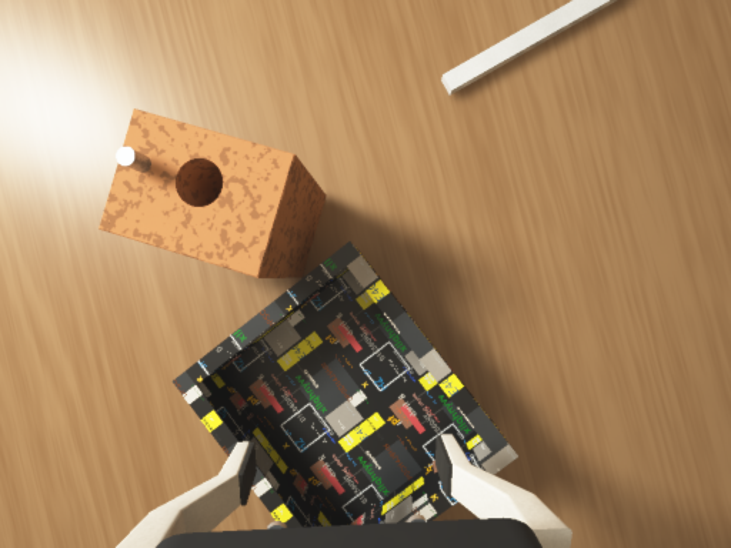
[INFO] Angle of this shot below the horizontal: 87°
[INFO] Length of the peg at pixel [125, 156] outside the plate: 0.4 inches
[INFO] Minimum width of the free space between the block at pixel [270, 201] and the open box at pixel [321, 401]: 0.2 inches
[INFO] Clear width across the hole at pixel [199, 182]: 0.7 inches
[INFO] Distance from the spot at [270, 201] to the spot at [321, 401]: 4.4 inches
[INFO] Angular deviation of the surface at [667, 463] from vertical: 90°
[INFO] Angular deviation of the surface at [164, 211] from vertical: 90°
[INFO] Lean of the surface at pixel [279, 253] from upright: 0°
